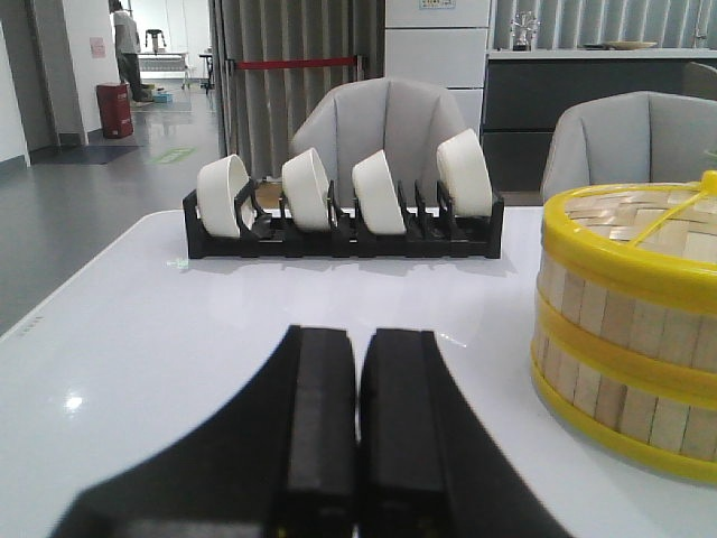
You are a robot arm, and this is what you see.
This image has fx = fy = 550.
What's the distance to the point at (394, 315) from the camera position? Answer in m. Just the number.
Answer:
0.568
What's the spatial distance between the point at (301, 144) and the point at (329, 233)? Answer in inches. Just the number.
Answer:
32.8
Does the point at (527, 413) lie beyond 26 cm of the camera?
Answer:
Yes.
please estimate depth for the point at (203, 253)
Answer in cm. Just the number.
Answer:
71.5
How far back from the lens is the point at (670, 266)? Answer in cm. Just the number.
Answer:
32.4
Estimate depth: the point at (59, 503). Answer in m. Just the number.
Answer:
0.336
